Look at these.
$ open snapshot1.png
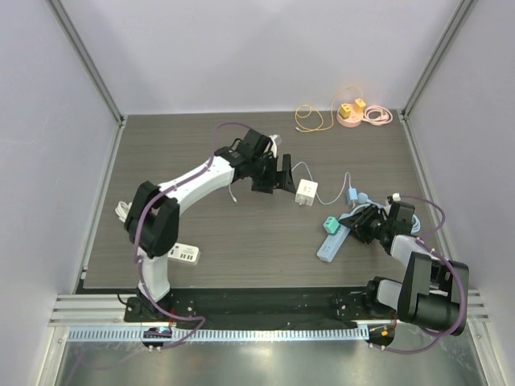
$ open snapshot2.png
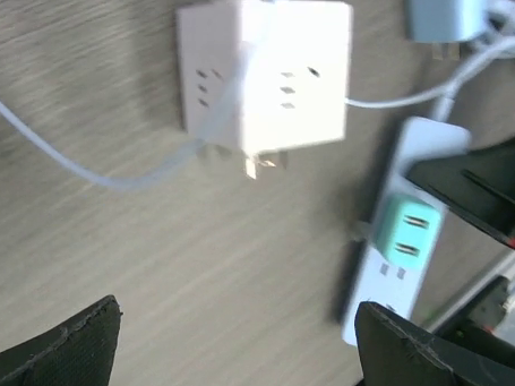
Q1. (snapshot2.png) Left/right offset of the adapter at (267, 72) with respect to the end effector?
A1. That's 0.011 metres right.

